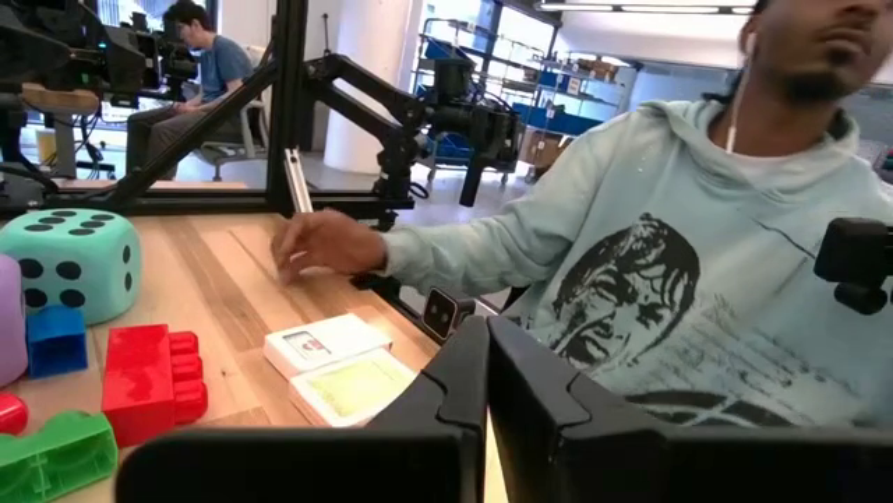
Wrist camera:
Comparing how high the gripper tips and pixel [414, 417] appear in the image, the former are higher.
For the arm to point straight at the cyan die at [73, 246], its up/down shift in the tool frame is 0.057m down.
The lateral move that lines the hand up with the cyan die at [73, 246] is 0.304m left.
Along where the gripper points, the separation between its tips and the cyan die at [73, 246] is 0.232m.
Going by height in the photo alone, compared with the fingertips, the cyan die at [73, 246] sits higher.
